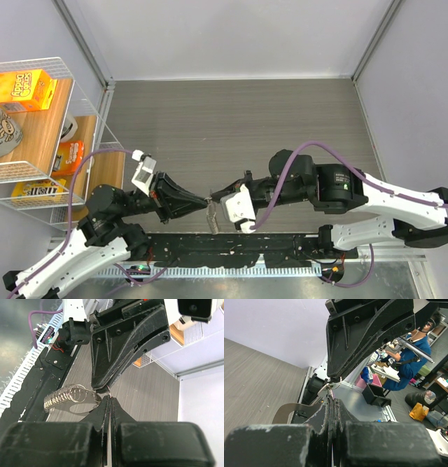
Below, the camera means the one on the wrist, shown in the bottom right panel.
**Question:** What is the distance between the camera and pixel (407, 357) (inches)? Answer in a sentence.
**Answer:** The distance between the lens and pixel (407, 357) is 53.9 in.

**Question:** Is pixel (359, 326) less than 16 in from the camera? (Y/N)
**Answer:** Y

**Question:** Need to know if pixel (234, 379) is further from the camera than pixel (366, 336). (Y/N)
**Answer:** Y

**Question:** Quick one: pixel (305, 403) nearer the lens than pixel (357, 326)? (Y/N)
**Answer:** N

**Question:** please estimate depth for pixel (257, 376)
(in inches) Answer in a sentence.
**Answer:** The camera sees pixel (257, 376) at a depth of 23.7 in.

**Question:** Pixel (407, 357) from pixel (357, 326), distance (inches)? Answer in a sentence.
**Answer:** The distance of pixel (407, 357) from pixel (357, 326) is about 55.1 in.

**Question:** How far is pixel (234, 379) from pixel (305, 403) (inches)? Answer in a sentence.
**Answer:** The distance from pixel (234, 379) to pixel (305, 403) is 11.4 in.

